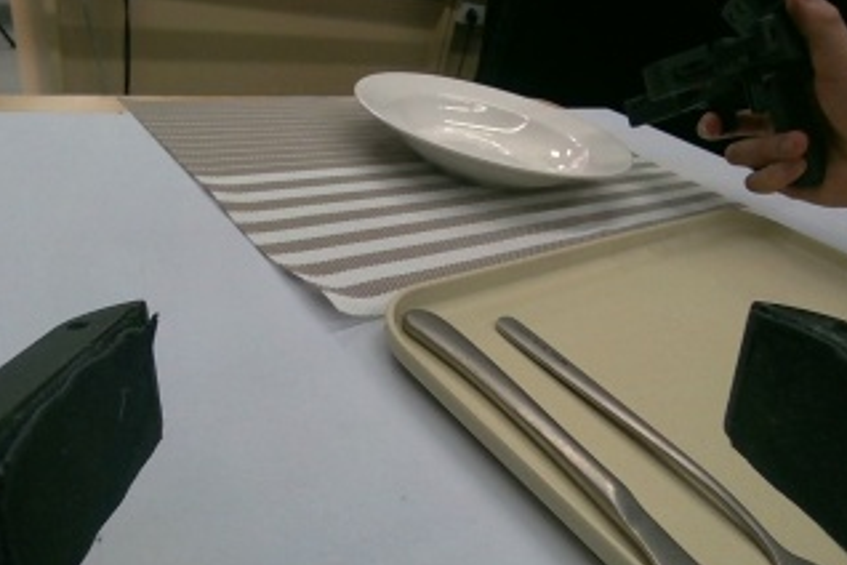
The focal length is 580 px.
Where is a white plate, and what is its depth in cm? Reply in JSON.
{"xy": [504, 139], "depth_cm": 49.5}
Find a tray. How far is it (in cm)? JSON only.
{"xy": [637, 299], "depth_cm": 31.4}
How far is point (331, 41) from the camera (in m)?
1.73
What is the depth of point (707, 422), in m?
0.23
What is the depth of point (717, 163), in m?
0.61
